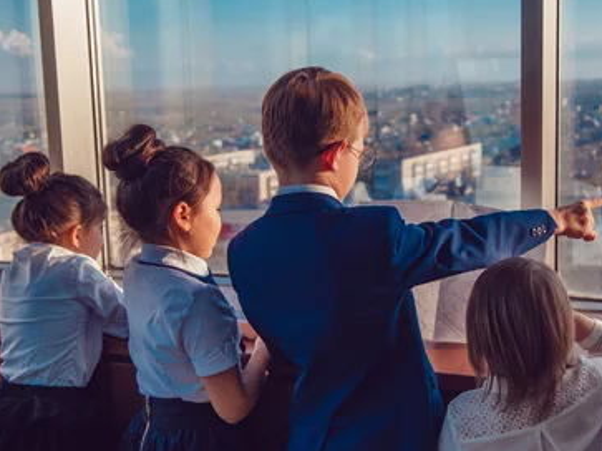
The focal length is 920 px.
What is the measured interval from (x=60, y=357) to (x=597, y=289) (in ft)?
3.87

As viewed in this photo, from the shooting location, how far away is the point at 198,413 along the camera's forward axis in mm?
1731

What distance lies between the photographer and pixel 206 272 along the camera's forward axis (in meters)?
1.75

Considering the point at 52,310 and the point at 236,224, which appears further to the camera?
the point at 236,224

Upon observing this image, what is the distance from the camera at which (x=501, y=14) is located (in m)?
2.05

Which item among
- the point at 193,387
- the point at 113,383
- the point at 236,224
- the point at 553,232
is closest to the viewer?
the point at 553,232

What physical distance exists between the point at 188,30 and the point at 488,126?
94 cm

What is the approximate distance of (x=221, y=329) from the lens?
64.2 inches

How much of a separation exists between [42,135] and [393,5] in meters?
1.18

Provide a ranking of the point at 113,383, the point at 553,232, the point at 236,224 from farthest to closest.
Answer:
the point at 236,224, the point at 113,383, the point at 553,232

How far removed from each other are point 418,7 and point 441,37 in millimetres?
96

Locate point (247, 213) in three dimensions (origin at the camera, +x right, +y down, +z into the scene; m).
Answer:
(-0.14, -0.03, 2.49)

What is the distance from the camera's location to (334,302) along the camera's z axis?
55.4 inches

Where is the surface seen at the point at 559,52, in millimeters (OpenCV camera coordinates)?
(575, -385, 2016)

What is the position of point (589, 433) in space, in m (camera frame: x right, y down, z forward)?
(0.46, 0.33, 1.43)

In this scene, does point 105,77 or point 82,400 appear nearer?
point 82,400

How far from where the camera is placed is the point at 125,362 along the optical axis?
204cm

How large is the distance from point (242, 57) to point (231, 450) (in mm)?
1145

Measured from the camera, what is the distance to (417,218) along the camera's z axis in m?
1.93

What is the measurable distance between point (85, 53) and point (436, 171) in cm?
113

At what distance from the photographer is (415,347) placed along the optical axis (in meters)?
1.48

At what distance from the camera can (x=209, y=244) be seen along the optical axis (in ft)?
5.83

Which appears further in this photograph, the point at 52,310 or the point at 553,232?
the point at 52,310
